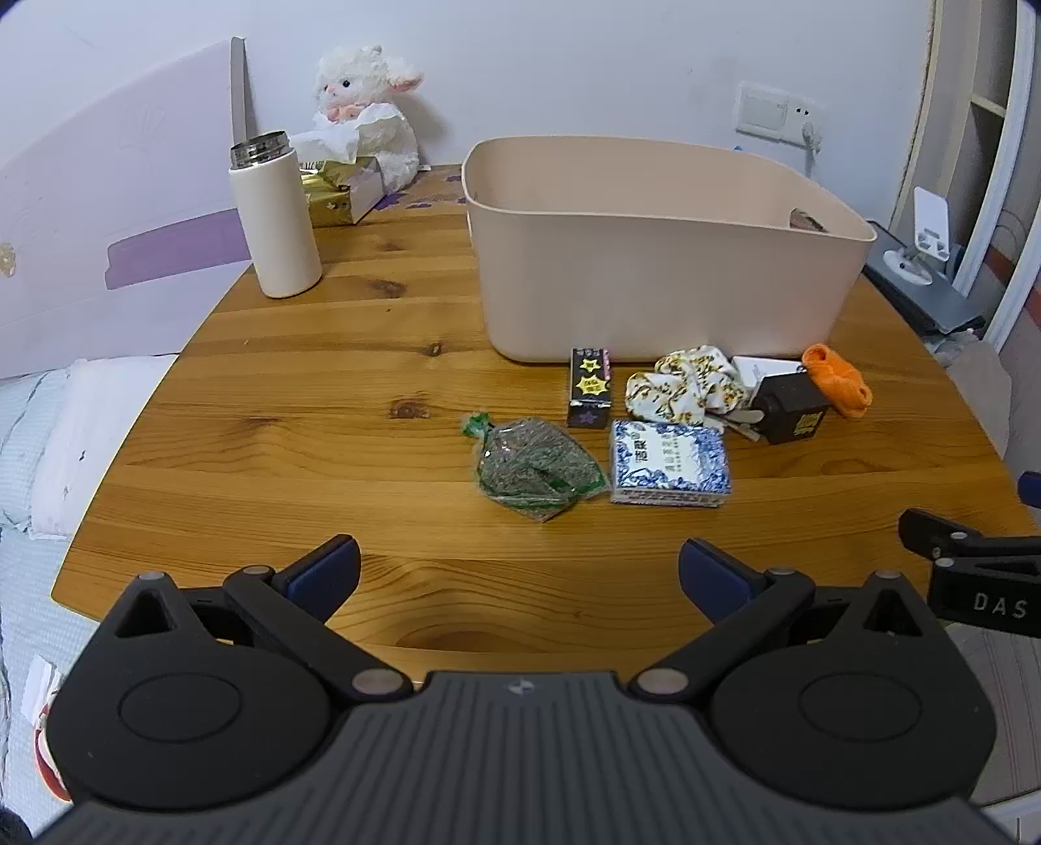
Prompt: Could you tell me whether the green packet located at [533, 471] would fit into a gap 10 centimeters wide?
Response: yes

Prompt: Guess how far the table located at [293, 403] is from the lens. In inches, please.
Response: 12.4 inches

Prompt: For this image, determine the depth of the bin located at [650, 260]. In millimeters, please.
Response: 260 millimeters

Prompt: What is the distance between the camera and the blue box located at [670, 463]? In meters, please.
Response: 0.247 meters

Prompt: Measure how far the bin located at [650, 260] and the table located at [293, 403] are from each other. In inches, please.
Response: 9.9 inches

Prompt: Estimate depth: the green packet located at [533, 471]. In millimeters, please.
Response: 239 millimeters

